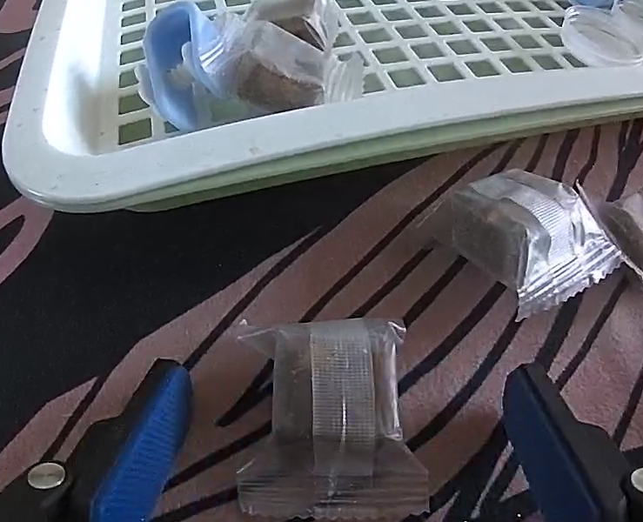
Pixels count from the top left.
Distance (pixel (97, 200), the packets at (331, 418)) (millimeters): 71
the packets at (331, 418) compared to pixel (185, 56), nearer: packets at (331, 418)
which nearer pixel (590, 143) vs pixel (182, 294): pixel (182, 294)
